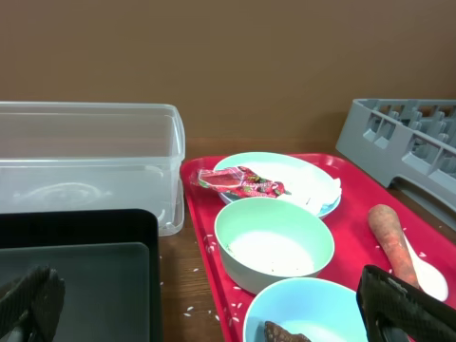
Find how much the pale blue plate near 308,304 is above or below the end effector axis, per the wrist camera.
1) up: 14.7 centimetres
2) down: 14.7 centimetres
2
to reach the tray near 358,251 do the jaws go right?
1) No
2) Yes
2
gripper pushed 10 centimetres where it points... still short of the tray near 358,251?
1) No
2) Yes
2
Is the pale blue plate near 308,304 positioned to the left or right of the gripper in this frame?
1) left
2) right
2
how much further forward from the jaw tips to the pale blue plate near 308,304
1) 11.7 centimetres
2) 7.7 centimetres
1
